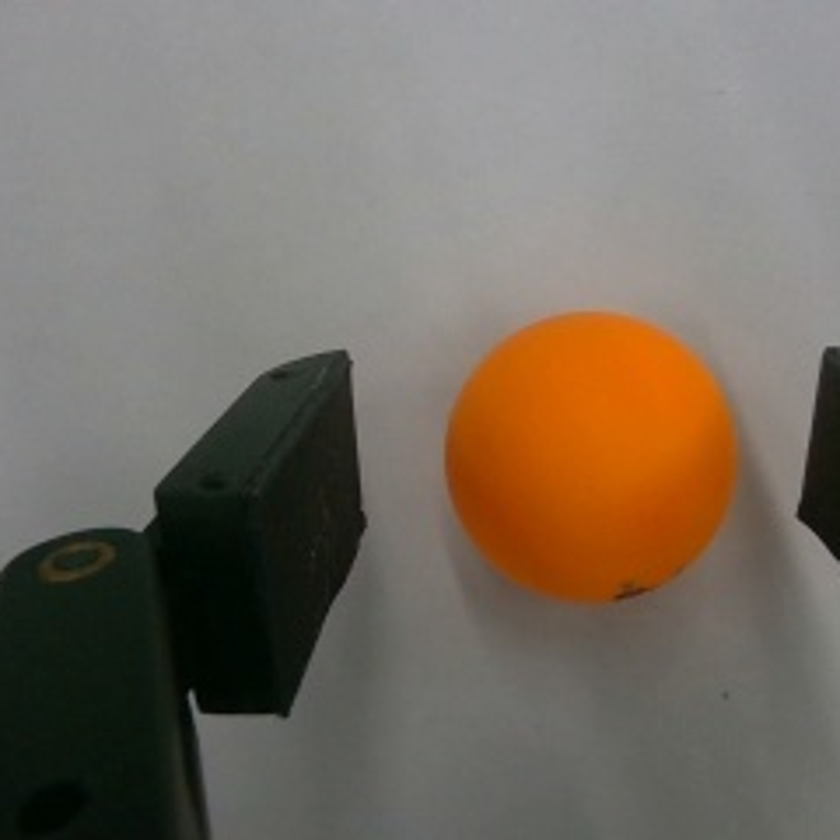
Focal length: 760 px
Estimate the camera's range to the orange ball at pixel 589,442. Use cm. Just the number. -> 9.3
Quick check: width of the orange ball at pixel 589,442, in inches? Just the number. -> 1.5
